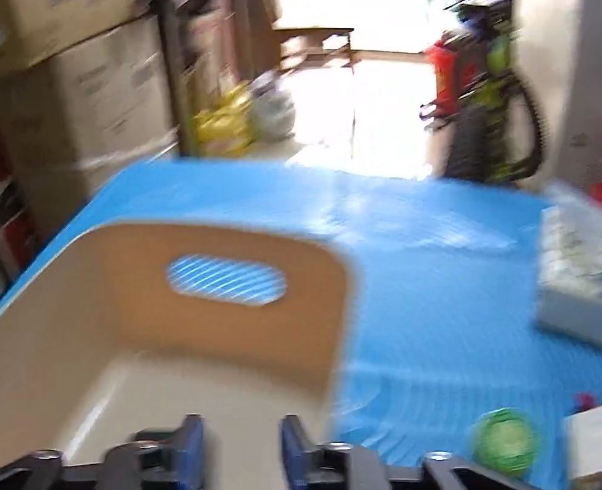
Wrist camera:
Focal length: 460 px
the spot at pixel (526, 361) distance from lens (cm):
33.9
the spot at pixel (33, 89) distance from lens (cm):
80.4
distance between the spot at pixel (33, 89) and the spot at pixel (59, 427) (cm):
80.1
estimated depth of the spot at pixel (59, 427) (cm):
27.3
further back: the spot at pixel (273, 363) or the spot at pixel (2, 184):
spot at pixel (2, 184)
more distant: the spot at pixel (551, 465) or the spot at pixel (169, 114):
spot at pixel (169, 114)
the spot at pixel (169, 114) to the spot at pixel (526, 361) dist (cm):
116.1
